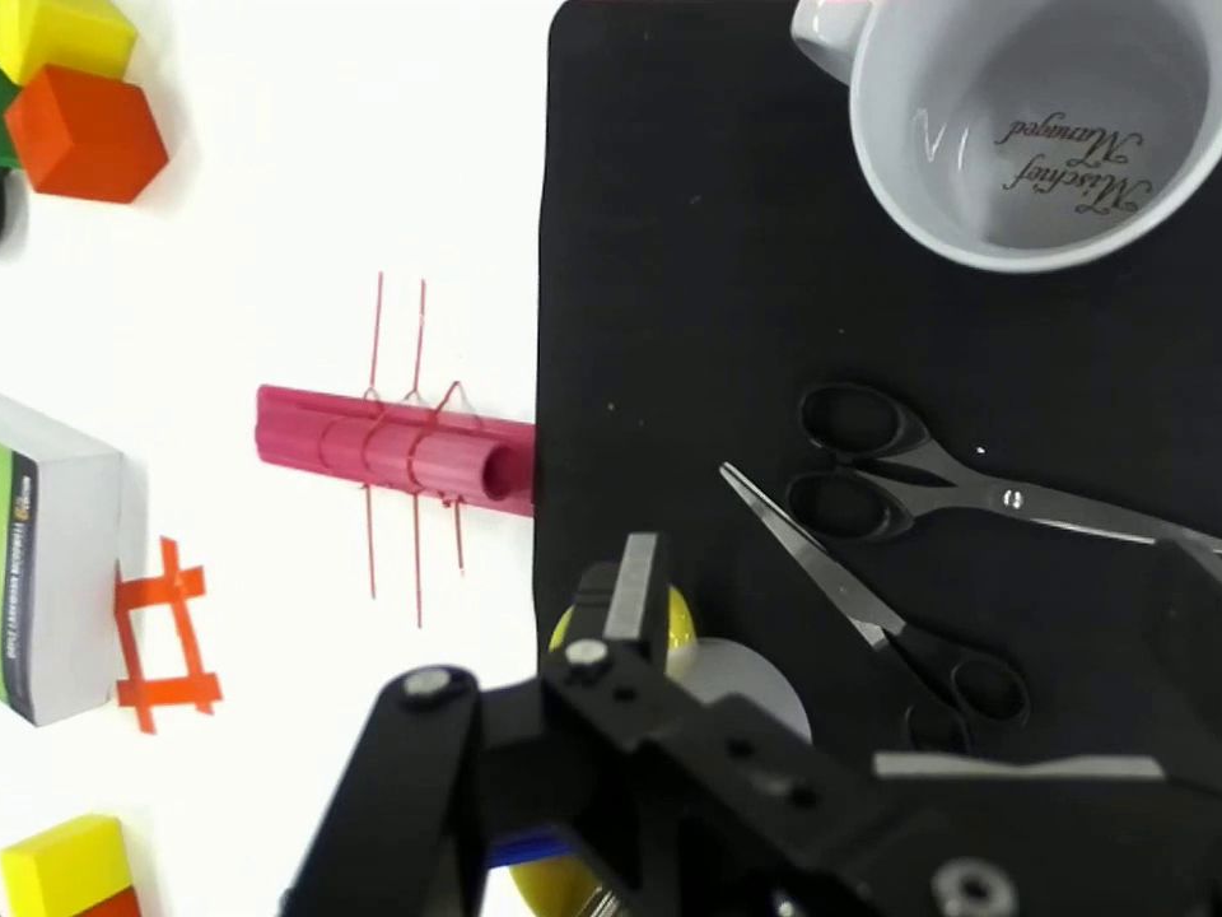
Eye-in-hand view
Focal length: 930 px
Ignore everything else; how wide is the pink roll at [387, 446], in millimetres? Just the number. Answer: 44
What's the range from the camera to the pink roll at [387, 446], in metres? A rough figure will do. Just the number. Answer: 0.43
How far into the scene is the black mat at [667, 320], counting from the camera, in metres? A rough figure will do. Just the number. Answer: 0.38
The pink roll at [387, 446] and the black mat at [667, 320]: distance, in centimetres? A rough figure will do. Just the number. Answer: 15
